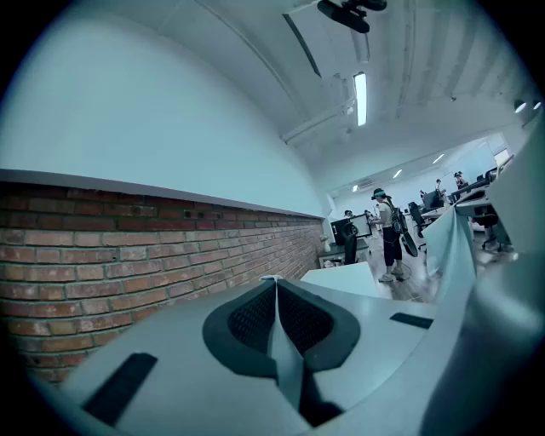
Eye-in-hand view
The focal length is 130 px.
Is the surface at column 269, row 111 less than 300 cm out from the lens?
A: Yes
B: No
A

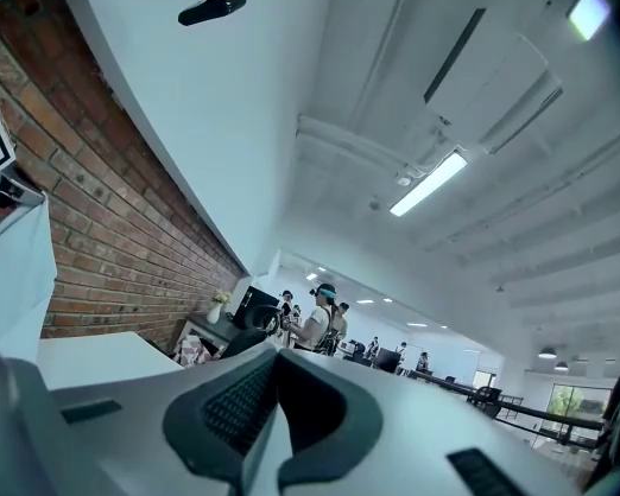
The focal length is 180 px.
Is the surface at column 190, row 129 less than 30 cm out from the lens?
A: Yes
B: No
B

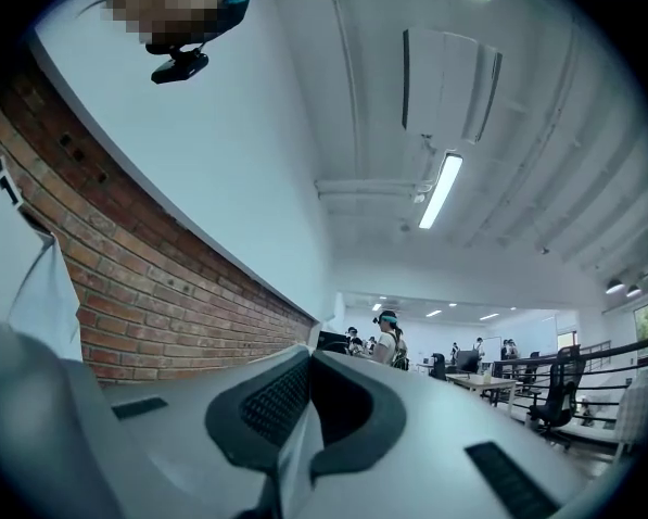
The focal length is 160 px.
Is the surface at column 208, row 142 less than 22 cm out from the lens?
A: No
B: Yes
A

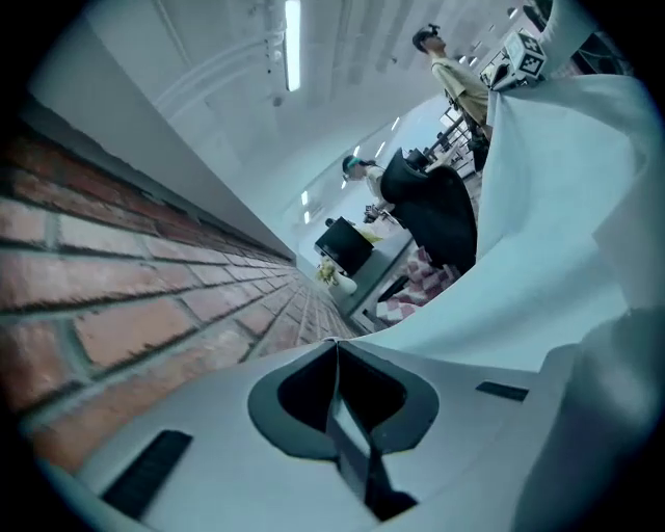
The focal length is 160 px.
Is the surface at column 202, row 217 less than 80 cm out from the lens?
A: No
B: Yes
B

